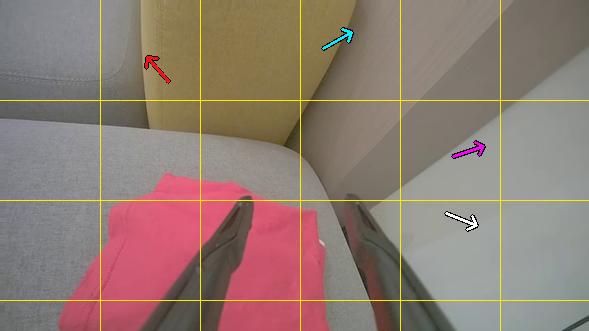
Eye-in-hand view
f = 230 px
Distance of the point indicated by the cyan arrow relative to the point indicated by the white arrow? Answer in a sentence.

That's roughly 40.7 cm.

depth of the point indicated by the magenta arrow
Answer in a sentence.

The camera is 38.4 cm from the point indicated by the magenta arrow.

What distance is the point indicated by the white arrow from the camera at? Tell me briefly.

Looks like 39.3 cm.

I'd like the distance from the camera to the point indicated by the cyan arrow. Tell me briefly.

Roughly 39.2 cm.

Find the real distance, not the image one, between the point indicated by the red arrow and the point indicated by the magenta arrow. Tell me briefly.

Approximately 57.8 cm.

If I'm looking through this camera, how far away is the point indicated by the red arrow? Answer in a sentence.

The depth is 35.2 cm.

